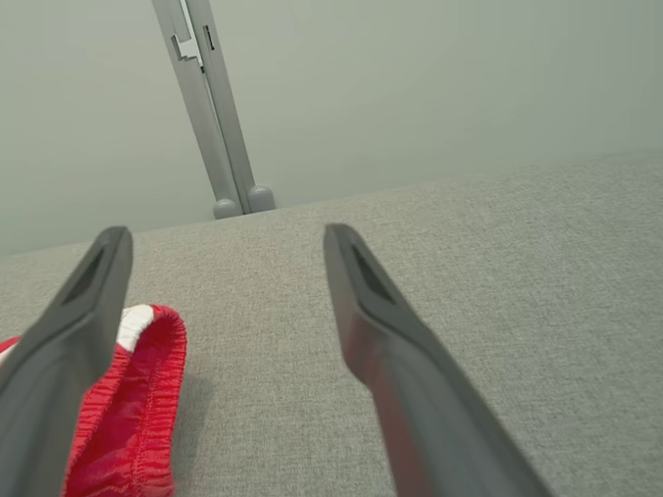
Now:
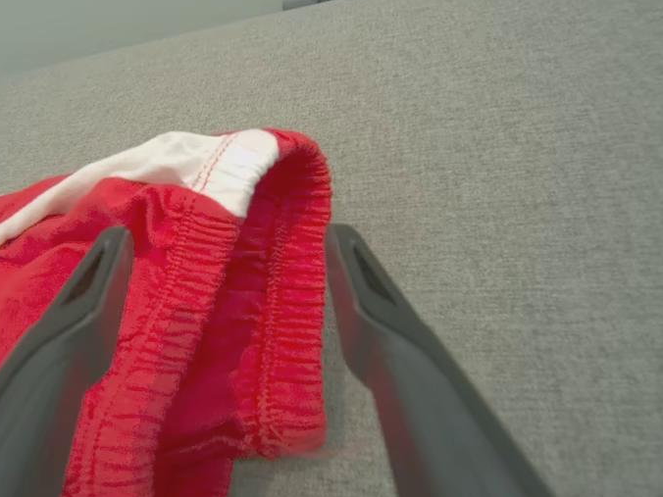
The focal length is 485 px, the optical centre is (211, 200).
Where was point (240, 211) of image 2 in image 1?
[130, 348]
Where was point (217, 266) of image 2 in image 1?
[115, 379]
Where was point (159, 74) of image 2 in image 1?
hidden
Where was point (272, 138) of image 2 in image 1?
[150, 309]
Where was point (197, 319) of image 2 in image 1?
[101, 408]
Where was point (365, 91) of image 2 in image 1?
[236, 282]
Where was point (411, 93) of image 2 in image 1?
[262, 284]
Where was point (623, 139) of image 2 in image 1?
hidden
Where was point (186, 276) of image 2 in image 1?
[98, 386]
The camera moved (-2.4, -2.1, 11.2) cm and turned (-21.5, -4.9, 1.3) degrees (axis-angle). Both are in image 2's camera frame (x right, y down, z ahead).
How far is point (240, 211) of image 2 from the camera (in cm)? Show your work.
In image 1: (130, 348)
Lens distortion: small
Corrected for the turn = (130, 348) rotated by (21.5, 4.9, -1.3) degrees = (176, 162)
Parallax in x = 176 - 240 = -64 px
Pixels from centre = 176 - 211 = -35 px
Depth = (focal length * move right - pixels from centre * move ahead) / parallax = (485 * (-2.4) - (-35) * 11.2) / (-64) = (-1164 - (-392)) / (-64) = -772 / (-64) = 12.1 cm
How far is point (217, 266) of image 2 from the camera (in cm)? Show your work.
In image 1: (115, 379)
Lens distortion: small
Corrected for the turn = (115, 379) rotated by (21.5, 4.9, -1.3) degrees = (164, 190)
Parallax in y = 190 - 266 = -76 px
Pixels from centre = 190 - 200 = -10 px
Depth = (focal length * move down - pixels from centre * move ahead) / parallax = (485 * (-2.1) - (-10) * 11.2) / (-76) = (-1018.5 - (-112)) / (-76) = -906.5 / (-76) = 11.9 cm
